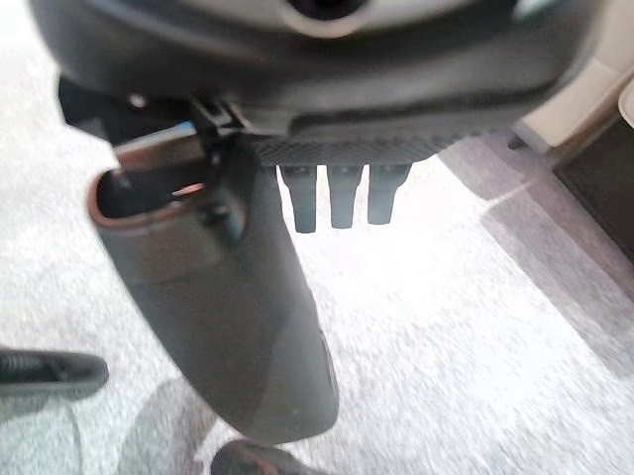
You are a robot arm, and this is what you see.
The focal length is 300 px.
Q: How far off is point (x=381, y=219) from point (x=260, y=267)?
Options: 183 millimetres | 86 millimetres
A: 86 millimetres
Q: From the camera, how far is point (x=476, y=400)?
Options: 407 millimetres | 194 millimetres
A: 407 millimetres
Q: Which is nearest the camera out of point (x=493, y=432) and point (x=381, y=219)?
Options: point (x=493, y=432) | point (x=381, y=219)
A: point (x=381, y=219)
